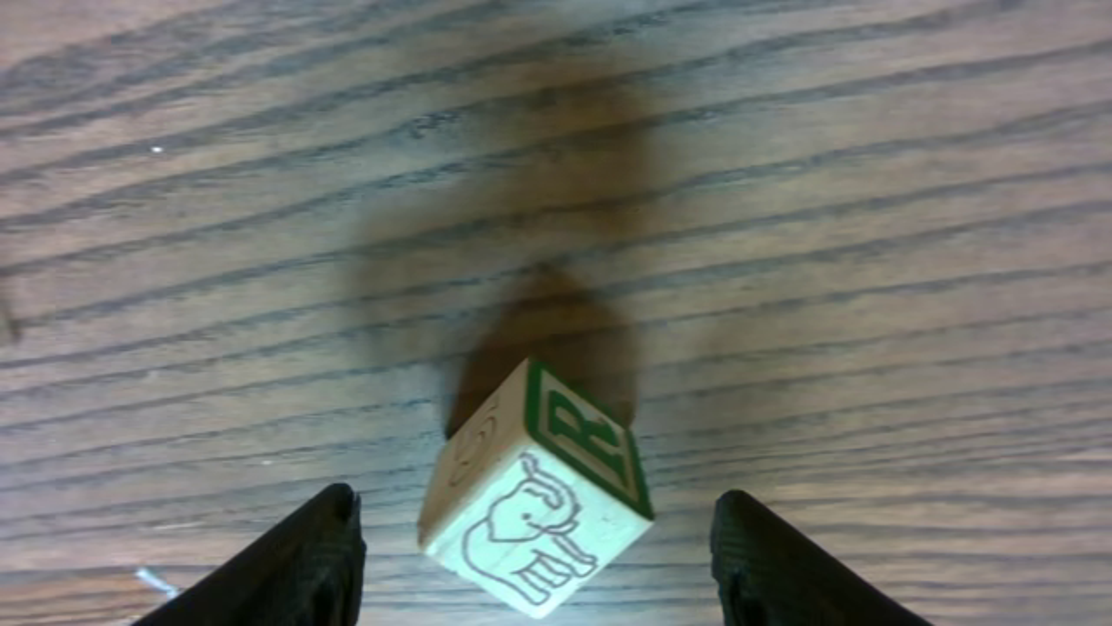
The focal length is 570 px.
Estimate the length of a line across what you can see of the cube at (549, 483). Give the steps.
True size ≈ 4.0 cm
Endpoints: (469, 578), (607, 415)
Size in pixels = √((607 − 469)² + (578 − 415)²) = 214 px
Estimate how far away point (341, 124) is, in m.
0.099
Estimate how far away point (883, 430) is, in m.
0.124
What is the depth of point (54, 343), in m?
0.114
